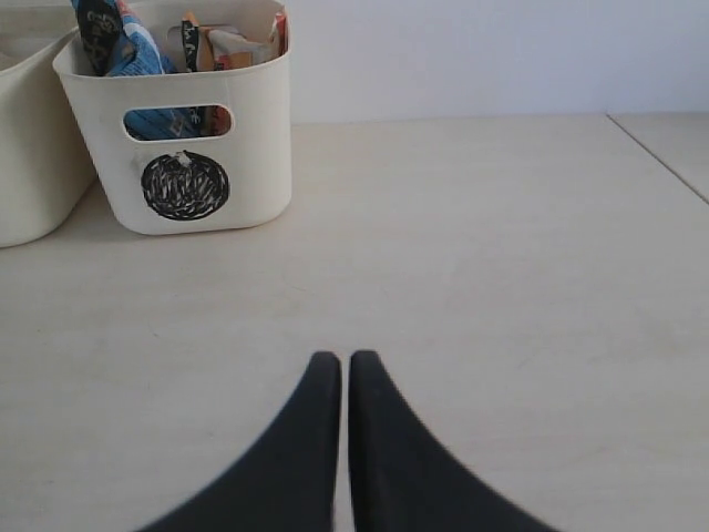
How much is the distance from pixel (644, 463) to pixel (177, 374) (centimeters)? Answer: 27.3
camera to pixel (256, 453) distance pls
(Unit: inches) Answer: 3.0
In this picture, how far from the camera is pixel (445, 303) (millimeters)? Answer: 398
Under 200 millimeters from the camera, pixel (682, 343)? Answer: No.
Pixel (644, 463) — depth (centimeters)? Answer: 29.3
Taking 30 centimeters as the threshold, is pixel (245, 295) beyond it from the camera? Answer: Yes.
